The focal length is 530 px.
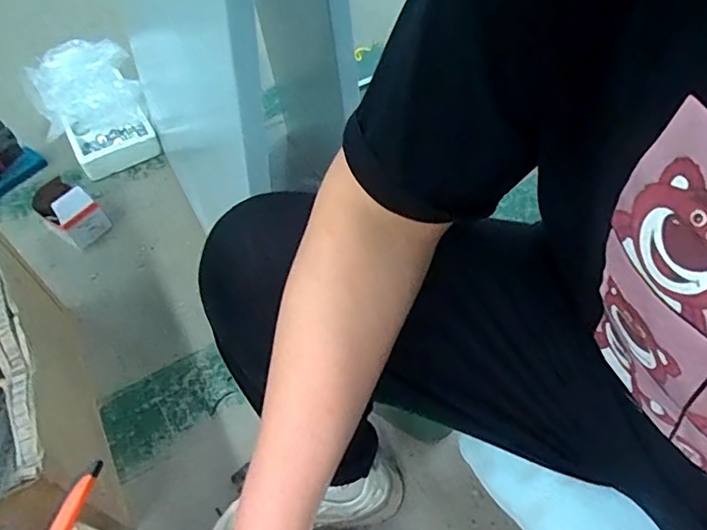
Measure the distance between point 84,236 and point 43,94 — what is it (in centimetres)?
40.4

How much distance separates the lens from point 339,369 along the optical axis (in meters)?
0.317

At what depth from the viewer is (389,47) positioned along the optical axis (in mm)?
301

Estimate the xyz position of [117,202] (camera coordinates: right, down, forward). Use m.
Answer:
(-0.496, -0.132, 1.112)

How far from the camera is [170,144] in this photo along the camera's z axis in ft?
3.842

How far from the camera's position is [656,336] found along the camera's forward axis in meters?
0.226

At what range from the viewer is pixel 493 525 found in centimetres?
68.4

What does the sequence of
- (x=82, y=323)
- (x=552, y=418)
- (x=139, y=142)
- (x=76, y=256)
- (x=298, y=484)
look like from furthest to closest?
(x=139, y=142)
(x=76, y=256)
(x=82, y=323)
(x=552, y=418)
(x=298, y=484)

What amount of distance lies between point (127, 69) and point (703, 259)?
146.0 cm

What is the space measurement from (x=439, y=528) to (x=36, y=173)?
1120 millimetres

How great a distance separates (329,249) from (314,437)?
11.1cm

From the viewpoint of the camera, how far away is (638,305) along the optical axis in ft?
0.748

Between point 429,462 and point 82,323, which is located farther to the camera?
point 82,323

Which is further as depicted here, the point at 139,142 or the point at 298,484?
the point at 139,142

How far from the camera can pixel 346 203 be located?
12.38 inches

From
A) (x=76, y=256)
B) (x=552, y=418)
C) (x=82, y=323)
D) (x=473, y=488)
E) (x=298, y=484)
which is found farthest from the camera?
(x=76, y=256)

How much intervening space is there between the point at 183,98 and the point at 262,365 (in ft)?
3.065

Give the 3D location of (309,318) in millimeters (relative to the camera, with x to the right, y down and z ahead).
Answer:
(-26, 32, 315)

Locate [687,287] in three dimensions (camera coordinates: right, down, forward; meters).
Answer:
(0.121, 0.008, 0.191)

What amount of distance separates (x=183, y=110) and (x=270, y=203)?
0.933 meters

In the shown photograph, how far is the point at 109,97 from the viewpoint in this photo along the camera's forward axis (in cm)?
107.6

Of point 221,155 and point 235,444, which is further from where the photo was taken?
point 221,155

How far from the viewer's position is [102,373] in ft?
2.961
